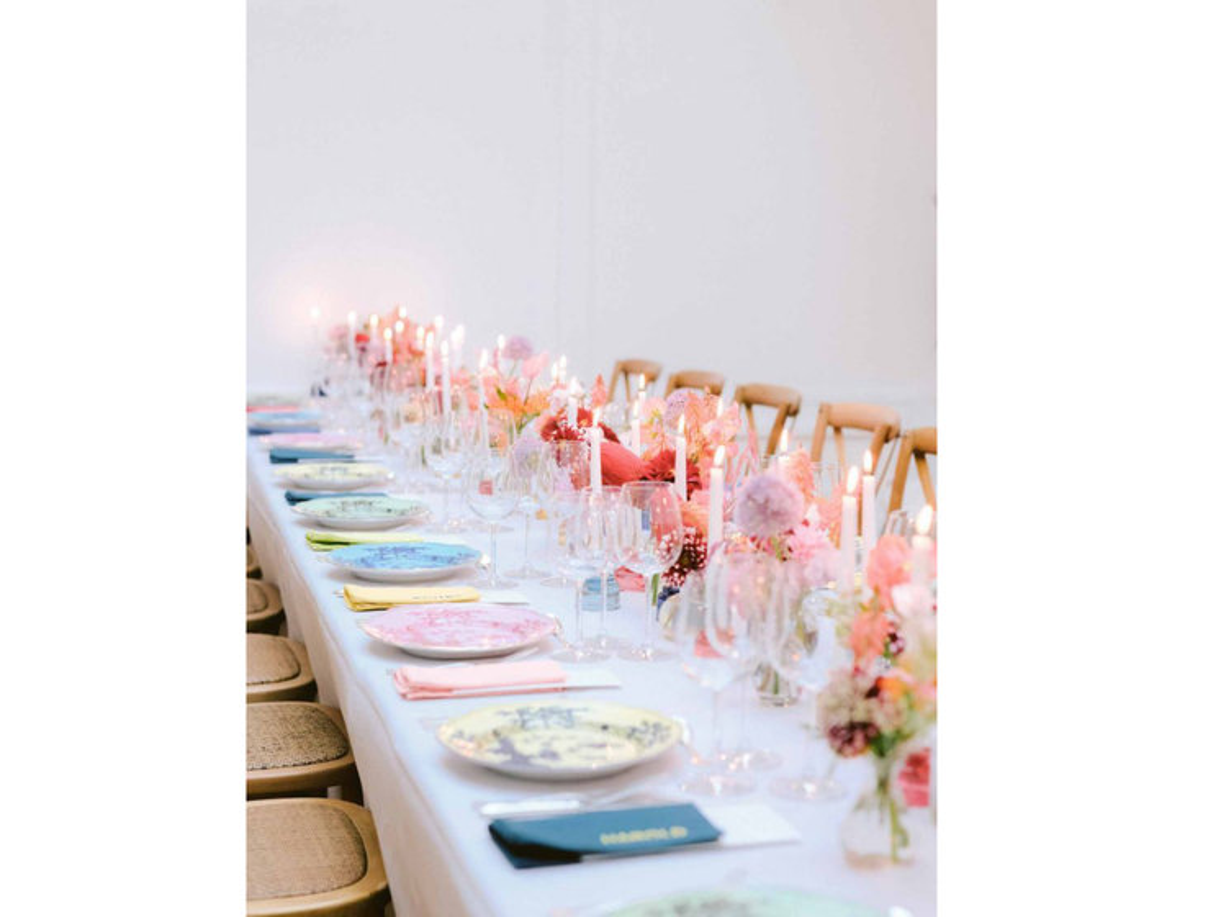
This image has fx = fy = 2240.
I want to know how far the blue napkin located at (601, 834) is from the floral arrangement located at (887, 690). Answer in cm. Number only.
32

What's the camera depth reading for the drinking glass located at (709, 672)? Answer in cm. Number only.
235

Camera-to-floral arrangement located at (887, 690) range? Answer in cm. Number only.
207

